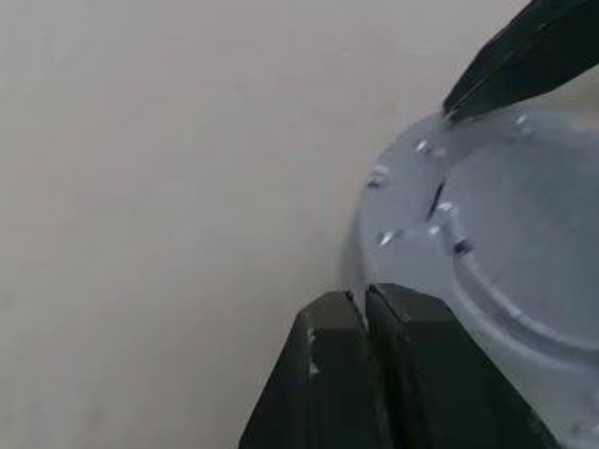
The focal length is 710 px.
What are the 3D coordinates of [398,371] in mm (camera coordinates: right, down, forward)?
(10, 16, 75)

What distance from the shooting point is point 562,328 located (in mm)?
144

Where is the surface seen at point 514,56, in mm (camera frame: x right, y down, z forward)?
(51, -40, 168)

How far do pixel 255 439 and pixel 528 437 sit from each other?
0.03 meters

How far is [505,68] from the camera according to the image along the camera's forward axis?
17.0cm

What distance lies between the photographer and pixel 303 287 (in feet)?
0.59

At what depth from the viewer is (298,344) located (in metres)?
0.08

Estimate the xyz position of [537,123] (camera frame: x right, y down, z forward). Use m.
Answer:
(0.061, -0.026, 0.181)

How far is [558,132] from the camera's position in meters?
0.18

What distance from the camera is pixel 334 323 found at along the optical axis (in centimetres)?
8.2

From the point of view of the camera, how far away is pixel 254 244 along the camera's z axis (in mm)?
182

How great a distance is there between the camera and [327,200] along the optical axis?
196 mm

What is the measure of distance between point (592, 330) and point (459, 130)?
5.9 centimetres

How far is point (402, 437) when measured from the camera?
0.224 ft

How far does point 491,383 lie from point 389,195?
9.4 cm
